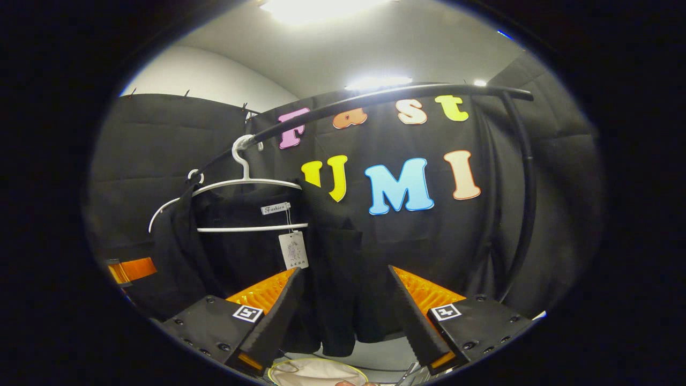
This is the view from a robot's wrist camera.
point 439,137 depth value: 823 mm
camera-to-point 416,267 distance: 795 mm
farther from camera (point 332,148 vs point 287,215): point 332,148
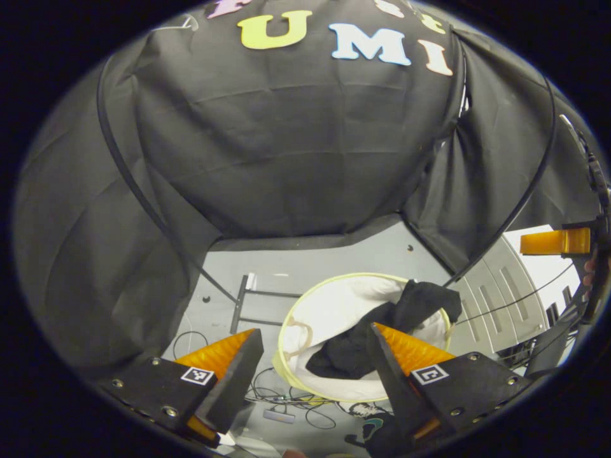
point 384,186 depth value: 843 mm
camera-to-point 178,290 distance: 810 mm
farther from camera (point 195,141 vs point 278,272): point 278,272
